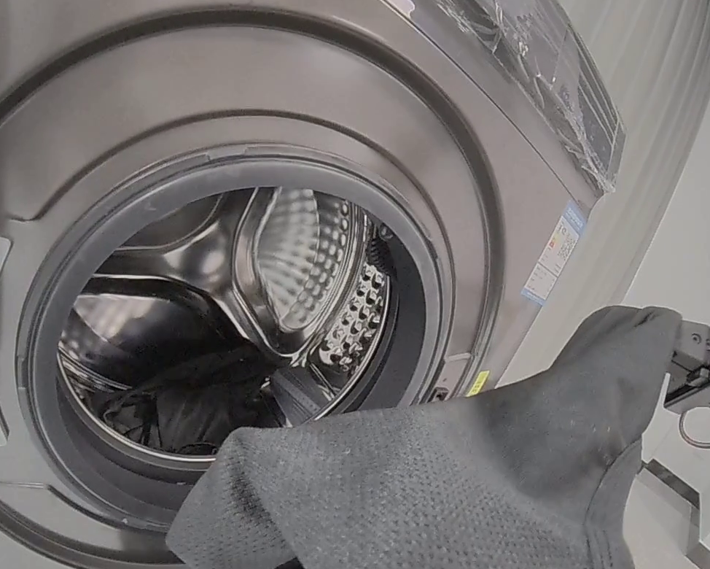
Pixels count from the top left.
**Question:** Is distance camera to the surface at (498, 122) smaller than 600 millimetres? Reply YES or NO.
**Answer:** YES.

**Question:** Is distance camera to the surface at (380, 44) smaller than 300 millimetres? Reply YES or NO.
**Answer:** YES.

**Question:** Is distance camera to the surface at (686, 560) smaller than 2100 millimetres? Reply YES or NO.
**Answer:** YES.

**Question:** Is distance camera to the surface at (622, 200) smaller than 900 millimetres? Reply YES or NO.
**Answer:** NO.

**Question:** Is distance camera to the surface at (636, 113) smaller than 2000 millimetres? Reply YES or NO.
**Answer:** YES.

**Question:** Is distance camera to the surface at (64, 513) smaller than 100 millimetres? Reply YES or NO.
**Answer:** NO.

